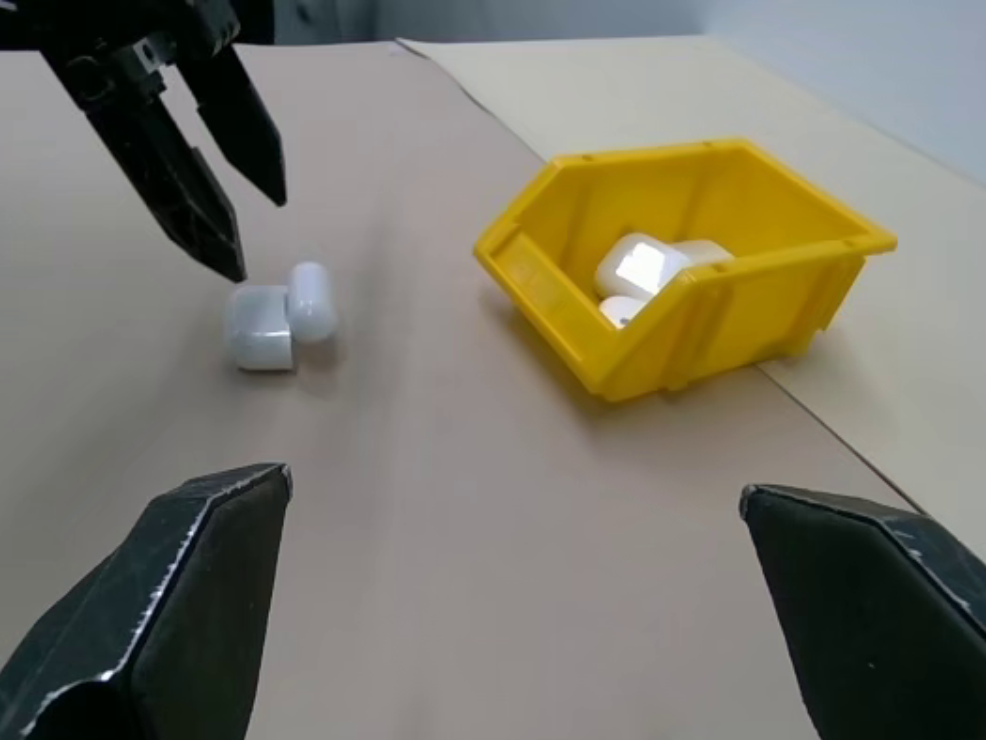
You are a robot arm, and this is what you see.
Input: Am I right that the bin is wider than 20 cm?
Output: no
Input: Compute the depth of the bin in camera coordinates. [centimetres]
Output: 33.2
